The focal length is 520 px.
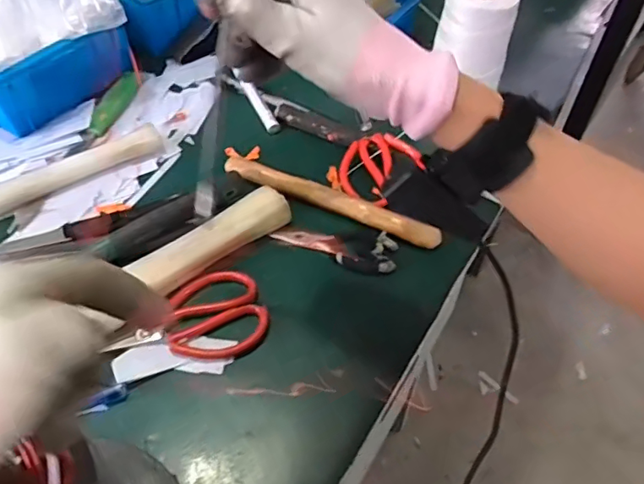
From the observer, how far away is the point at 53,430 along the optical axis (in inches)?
10.05

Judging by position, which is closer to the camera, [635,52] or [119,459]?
[119,459]

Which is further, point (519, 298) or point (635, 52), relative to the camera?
point (635, 52)

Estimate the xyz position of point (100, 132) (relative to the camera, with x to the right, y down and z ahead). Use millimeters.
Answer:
(-261, -129, 630)

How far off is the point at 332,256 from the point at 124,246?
0.638 ft

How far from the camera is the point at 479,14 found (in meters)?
0.544

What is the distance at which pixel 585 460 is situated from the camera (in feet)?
3.762

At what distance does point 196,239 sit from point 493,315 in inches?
43.82

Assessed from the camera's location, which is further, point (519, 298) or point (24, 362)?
point (519, 298)

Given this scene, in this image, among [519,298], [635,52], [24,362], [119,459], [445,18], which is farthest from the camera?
[635,52]

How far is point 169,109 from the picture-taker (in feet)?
2.193

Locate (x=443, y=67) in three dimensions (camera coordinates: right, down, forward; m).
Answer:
(0.064, -0.092, 0.275)

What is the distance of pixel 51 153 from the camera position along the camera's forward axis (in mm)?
607

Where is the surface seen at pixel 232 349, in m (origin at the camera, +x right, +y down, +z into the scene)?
(-0.078, 0.094, 0.462)

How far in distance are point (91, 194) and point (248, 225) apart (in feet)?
0.610

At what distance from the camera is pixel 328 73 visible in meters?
0.283

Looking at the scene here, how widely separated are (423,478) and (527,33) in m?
0.963

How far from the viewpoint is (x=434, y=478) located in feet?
3.645

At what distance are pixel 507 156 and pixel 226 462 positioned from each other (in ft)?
0.987

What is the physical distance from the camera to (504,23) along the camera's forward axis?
1.811 ft

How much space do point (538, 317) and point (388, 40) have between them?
3.800ft

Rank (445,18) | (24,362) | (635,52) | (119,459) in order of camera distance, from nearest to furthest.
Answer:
(24,362), (119,459), (445,18), (635,52)

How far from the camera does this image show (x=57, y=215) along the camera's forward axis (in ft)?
1.821
